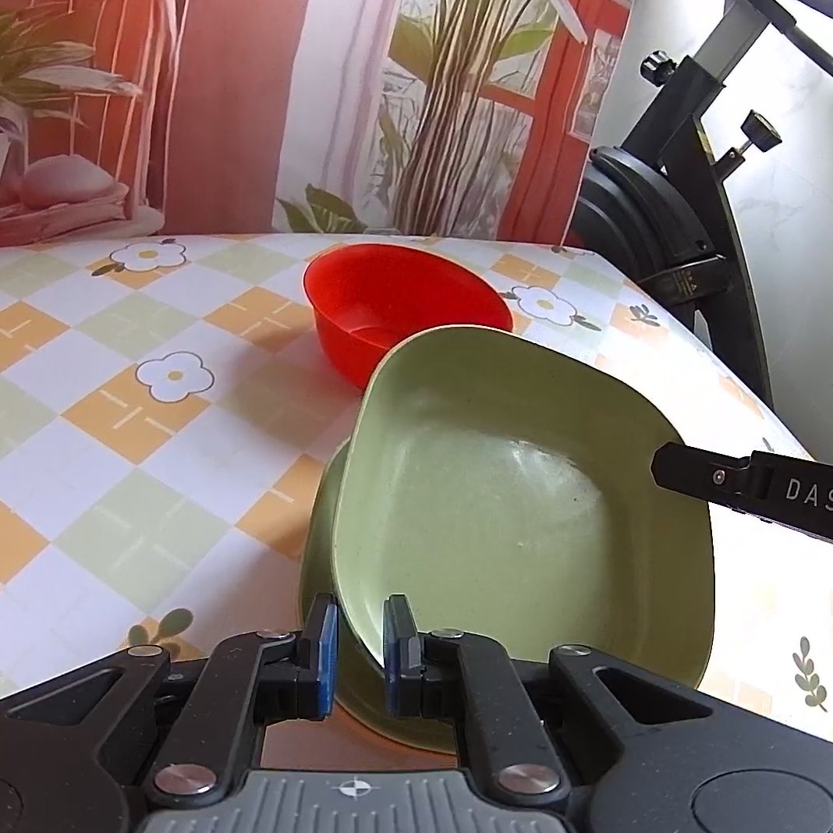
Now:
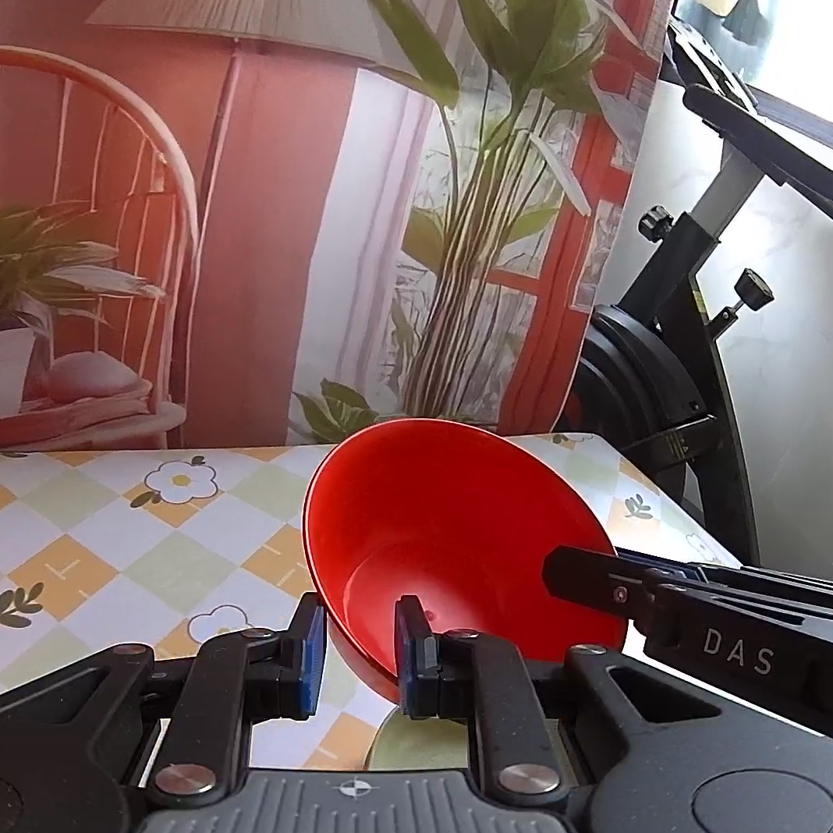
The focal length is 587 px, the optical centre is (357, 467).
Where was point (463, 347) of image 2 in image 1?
[456, 162]
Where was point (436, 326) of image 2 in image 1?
[427, 137]
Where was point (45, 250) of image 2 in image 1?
[22, 52]
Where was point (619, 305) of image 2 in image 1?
[622, 146]
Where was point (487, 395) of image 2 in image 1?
[482, 216]
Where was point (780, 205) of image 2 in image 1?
[789, 72]
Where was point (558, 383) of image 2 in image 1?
[558, 211]
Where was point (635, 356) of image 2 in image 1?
[639, 196]
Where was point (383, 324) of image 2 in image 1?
[370, 131]
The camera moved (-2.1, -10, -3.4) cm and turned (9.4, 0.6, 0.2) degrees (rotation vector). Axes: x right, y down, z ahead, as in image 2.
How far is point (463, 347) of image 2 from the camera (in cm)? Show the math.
In image 1: (456, 162)
Lens distortion: too large to triangulate
Estimated depth ~ 67.2 cm
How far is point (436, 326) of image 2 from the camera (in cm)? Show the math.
In image 1: (427, 137)
Lens distortion: too large to triangulate
Estimated depth ~ 64.0 cm
